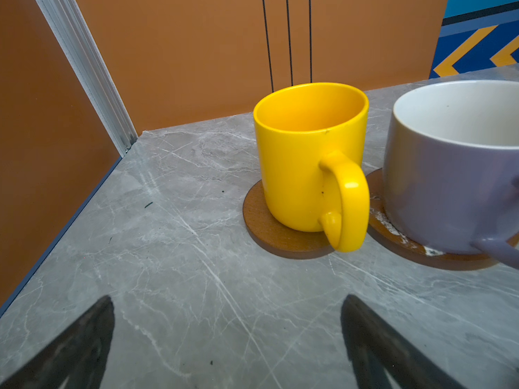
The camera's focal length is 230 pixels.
<question>My fingers need to get to the lilac cup. Left or right, up or down, forward or back, by how much each?</question>
<answer>13.3 centimeters to the right, 3.1 centimeters up and 5.3 centimeters forward</answer>
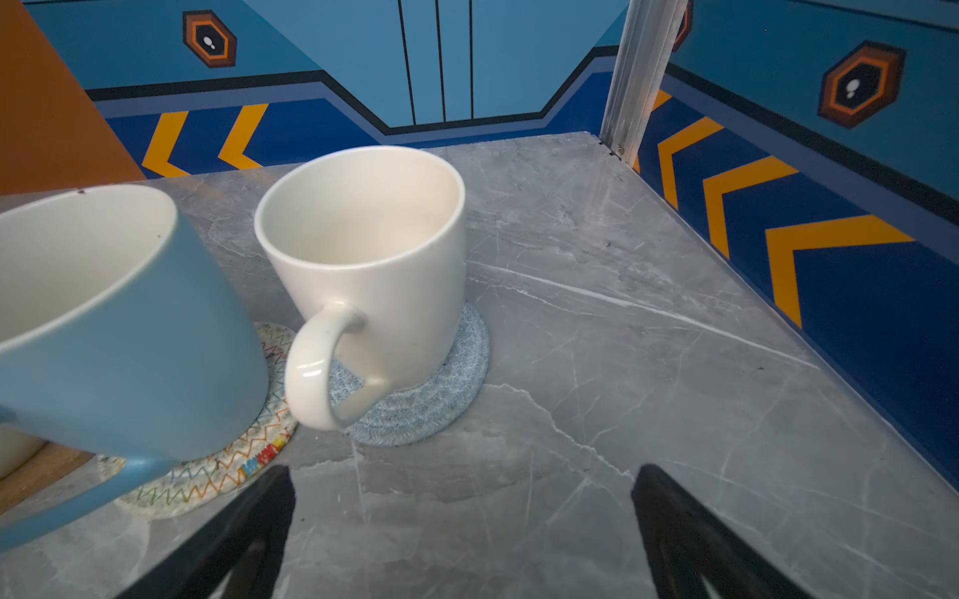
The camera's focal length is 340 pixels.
<question>My fingers need to get to the white cup. Left or right, up or down, forward or back, by how much each?</question>
<answer>2.9 centimeters to the left, 4.3 centimeters up and 4.0 centimeters forward</answer>
